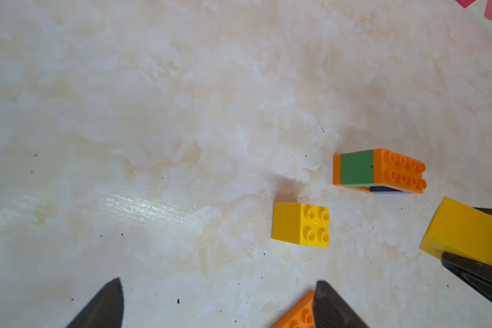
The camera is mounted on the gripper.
Question: Looking at the picture, what's the actual width of the green lego brick @ 357,175?
Answer: 3.2 centimeters

Question: What would a ruler say the yellow brick @ 299,220 is, lengthwise?
Answer: 4.8 centimeters

Question: Depth-wise, which is further back, the green lego brick @ 357,175 or the yellow brick @ 299,220?
Answer: the green lego brick

